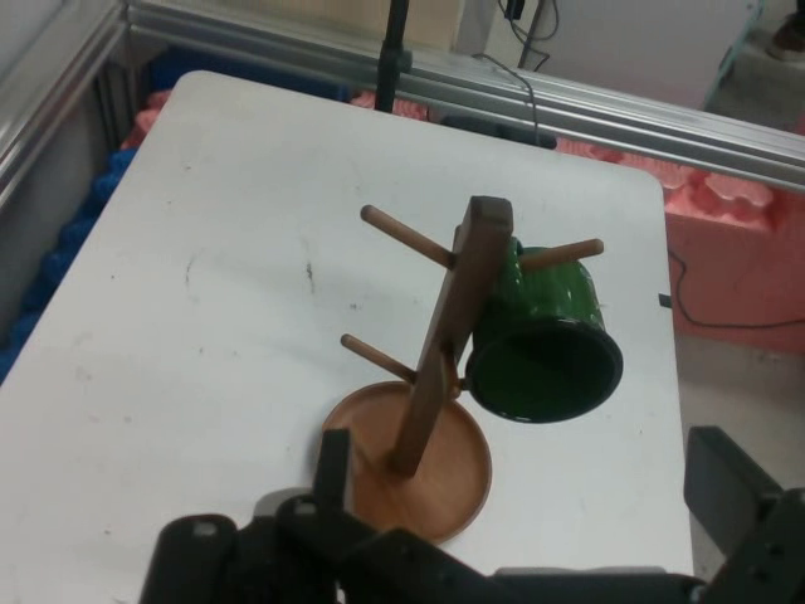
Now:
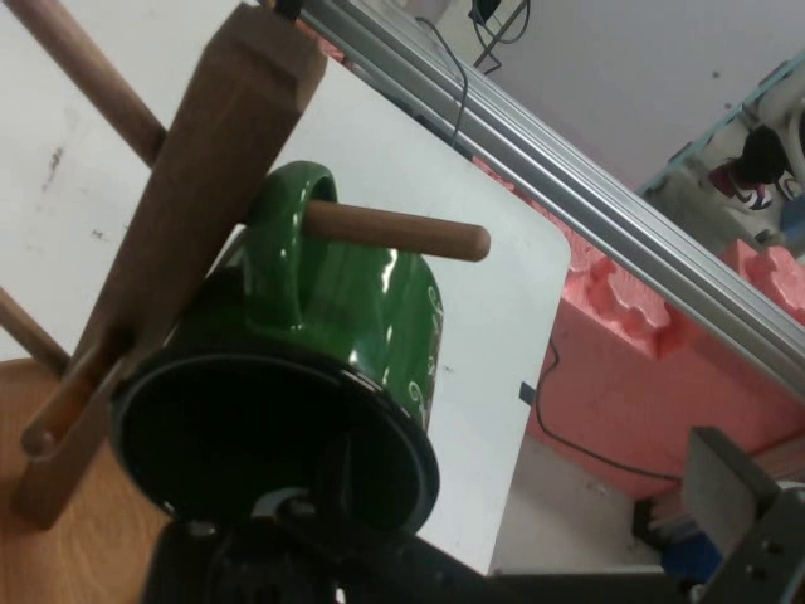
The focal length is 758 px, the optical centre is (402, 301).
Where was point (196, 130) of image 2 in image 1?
[472, 251]
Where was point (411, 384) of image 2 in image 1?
[591, 315]
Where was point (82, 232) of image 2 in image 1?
[345, 309]
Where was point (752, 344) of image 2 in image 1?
out of view
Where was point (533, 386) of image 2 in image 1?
[669, 294]
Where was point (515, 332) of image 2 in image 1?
[639, 262]
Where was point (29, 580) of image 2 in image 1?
[416, 506]
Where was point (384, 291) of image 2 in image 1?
[560, 279]
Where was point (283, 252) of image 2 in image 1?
[518, 281]
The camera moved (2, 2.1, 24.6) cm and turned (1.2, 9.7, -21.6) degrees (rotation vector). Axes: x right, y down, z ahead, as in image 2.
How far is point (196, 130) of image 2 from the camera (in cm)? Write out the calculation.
Match in image 1: (472, 251)
Lens distortion: small
With the camera's turn undone = (472, 251) rotated by (-1.2, -9.7, 21.6) degrees = (357, 272)
Disparity in x = 357 − 196 = 161 px
Pixels from centre = 357 − 402 = -45 px
Depth = (focal length × move right − pixels from centre × move ahead) / disparity = (758 × 2 − (-45) × 24.6) / 161 = (1516 − (-1107)) / 161 = 2623 / 161 = 16.3 cm
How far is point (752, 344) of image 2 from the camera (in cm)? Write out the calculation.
Match in image 1: out of view, so can't triangulate
Depth ≈ 102.0 cm
